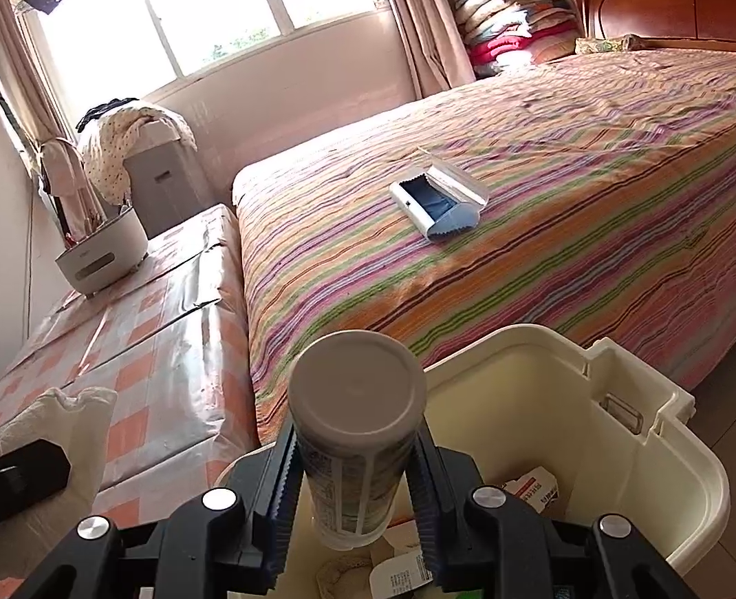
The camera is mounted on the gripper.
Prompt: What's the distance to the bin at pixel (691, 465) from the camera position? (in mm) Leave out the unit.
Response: 134

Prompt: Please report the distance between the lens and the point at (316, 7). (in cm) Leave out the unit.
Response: 240.3

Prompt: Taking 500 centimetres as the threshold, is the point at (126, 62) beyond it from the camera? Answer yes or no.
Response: No

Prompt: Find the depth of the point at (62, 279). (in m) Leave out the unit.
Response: 1.344

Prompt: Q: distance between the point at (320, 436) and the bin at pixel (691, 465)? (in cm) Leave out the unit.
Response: 16.7

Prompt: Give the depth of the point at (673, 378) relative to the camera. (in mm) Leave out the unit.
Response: 473

